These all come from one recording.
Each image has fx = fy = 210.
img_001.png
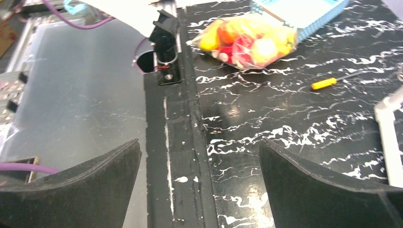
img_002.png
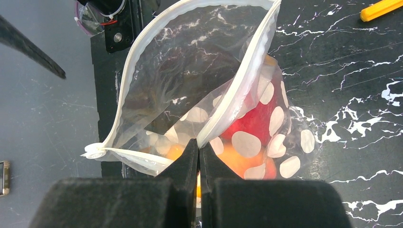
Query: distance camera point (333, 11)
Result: It's 28.9 cm away.
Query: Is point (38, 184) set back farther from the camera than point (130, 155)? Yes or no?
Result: yes
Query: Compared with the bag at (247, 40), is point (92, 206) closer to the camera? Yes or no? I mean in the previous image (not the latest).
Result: yes
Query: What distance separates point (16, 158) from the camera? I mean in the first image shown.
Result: Depth: 52.4 cm.
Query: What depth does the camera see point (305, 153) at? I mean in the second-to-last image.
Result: Around 48.1 cm.
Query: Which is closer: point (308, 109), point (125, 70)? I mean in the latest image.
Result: Point (125, 70) is closer to the camera.
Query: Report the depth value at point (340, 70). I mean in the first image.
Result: Its depth is about 59.2 cm.
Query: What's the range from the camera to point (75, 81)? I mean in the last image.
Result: Maybe 44.5 cm.
